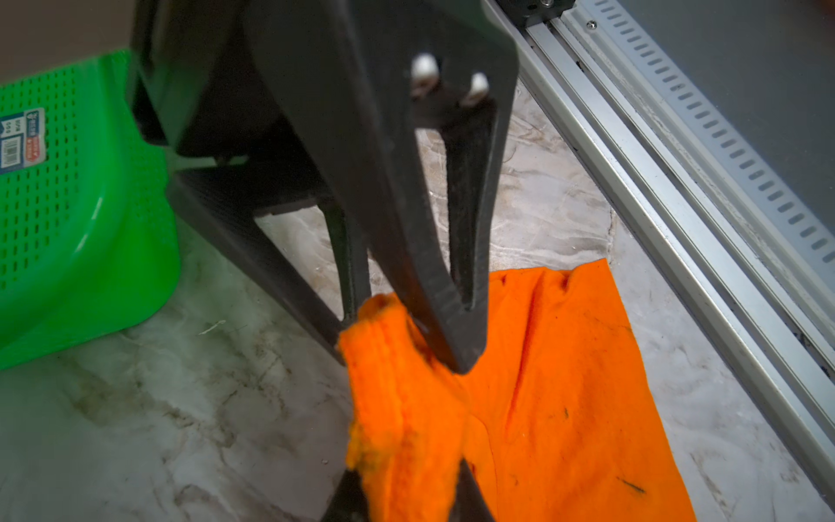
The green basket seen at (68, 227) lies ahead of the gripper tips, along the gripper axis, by 0.051 m.
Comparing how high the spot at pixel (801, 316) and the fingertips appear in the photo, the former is higher.
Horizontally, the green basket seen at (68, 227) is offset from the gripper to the left.
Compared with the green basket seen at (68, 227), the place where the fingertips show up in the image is lower.
